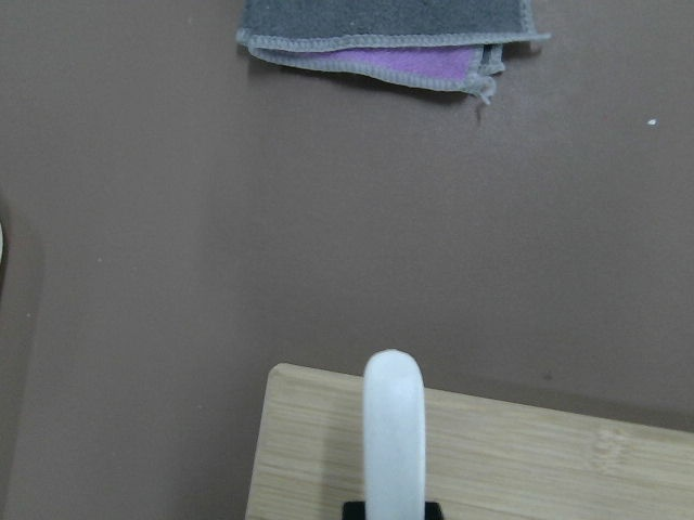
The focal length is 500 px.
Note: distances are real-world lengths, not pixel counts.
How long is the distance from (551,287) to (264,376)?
0.138m

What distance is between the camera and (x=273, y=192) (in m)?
0.239

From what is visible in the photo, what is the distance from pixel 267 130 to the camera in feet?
0.791

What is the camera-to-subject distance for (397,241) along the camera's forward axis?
0.233m

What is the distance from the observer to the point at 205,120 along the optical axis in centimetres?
24.4

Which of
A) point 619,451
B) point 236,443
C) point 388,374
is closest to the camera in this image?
point 388,374

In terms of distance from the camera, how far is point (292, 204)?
238 millimetres

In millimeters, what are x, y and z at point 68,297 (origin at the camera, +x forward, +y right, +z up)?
(246, -137, -19)

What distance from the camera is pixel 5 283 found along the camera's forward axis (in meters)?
0.249

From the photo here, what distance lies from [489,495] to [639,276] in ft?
0.379

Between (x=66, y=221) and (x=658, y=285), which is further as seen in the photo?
(x=66, y=221)

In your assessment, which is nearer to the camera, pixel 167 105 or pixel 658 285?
pixel 658 285

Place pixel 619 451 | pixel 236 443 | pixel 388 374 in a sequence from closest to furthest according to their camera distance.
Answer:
1. pixel 388 374
2. pixel 619 451
3. pixel 236 443

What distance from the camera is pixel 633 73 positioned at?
228 millimetres

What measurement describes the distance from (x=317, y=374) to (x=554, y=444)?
10.3 cm

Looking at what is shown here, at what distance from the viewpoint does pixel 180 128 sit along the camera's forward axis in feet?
0.804

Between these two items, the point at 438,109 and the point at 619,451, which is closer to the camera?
the point at 619,451

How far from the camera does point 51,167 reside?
25.0cm

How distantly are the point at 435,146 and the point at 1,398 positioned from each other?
244 millimetres

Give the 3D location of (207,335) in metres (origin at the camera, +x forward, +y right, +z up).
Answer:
(0.239, -0.067, -0.037)

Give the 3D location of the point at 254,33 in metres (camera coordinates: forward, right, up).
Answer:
(0.229, -0.043, 0.103)

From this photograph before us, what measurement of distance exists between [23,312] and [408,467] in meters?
0.209

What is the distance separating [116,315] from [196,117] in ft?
0.341
